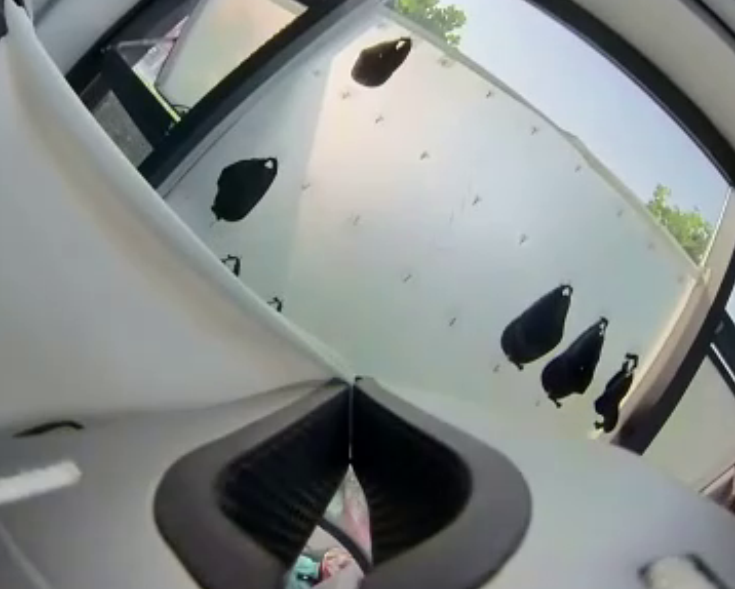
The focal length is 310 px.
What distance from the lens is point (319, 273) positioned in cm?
89.1

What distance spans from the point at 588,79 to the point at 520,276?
31.37 inches

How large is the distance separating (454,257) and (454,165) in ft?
0.923

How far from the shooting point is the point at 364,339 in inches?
34.78

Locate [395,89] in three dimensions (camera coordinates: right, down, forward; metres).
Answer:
(0.095, -0.664, 0.867)

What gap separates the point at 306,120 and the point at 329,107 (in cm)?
8.6

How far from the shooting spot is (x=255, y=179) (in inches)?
35.64

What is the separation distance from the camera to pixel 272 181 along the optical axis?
901 mm

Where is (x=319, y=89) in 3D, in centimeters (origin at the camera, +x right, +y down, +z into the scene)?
(-16.3, -68.5, 88.8)

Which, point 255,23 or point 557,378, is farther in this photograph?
point 255,23

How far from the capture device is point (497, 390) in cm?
85.5

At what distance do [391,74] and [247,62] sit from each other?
0.496 meters

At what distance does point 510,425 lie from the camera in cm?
84.5

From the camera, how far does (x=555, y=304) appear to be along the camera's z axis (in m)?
0.833

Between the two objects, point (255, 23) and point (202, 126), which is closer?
point (202, 126)

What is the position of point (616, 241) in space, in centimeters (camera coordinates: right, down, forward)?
(78.2, -13.5, 81.5)

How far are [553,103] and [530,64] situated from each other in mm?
174

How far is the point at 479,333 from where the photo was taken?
0.857 m

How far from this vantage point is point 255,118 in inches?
35.71

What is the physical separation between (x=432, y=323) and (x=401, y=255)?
0.209 metres
